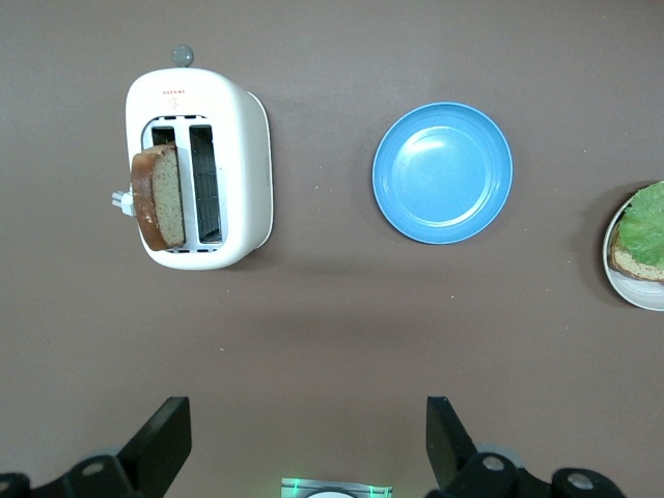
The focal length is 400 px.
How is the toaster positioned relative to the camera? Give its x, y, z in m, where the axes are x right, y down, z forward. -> [-0.151, -0.154, 0.424]
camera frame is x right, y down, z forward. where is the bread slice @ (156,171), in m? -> [-0.172, -0.079, 0.385]
